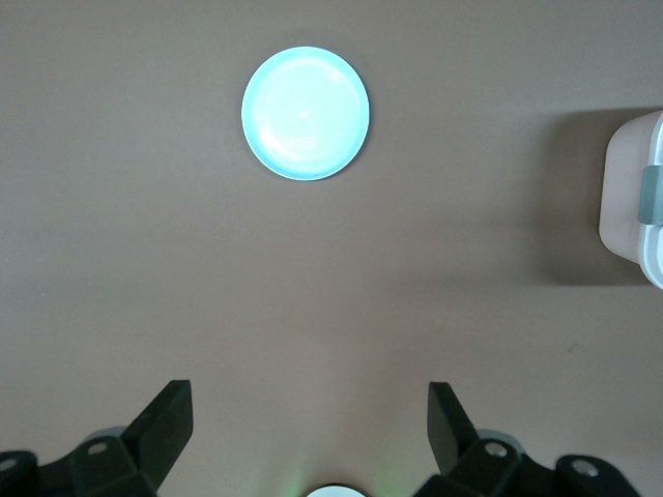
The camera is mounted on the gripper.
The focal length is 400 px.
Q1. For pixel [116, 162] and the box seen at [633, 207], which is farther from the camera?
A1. pixel [116, 162]

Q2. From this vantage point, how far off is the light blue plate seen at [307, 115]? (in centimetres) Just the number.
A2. 58.9

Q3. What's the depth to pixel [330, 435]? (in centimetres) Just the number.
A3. 69.7

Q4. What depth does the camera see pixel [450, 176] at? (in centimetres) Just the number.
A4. 59.8

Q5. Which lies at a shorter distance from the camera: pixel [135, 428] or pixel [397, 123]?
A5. pixel [135, 428]

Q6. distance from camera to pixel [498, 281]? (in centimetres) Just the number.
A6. 62.3

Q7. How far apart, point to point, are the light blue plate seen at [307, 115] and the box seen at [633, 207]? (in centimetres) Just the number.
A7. 44.6

